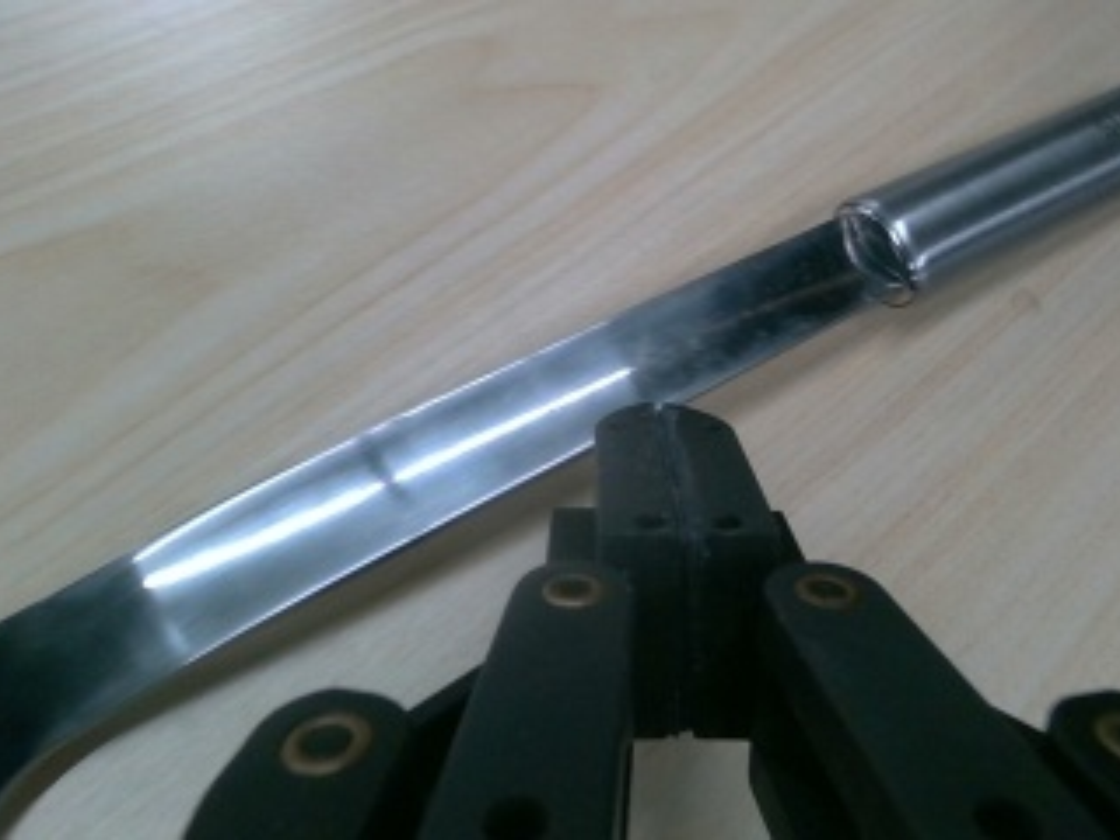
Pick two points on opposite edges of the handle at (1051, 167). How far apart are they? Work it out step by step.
Actual span ≈ 1.8 cm
Edge pixels: (1031, 127), (1073, 211)
Span in pixels = sqrt((1073 - 1031)^2 + (211 - 127)^2) = 94 px
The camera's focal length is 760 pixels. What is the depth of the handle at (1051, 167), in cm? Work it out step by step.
Distance from the camera = focal length * actual span / span in pixels = 760 * 1.8 / 94 = 14.6 cm
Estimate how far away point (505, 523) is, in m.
0.115
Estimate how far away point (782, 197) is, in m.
0.148
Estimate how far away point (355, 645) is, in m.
0.105
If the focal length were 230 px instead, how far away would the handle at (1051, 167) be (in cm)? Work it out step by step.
Distance from the camera = focal length * actual span / span in pixels = 230 * 1.8 / 94 = 4.4 cm
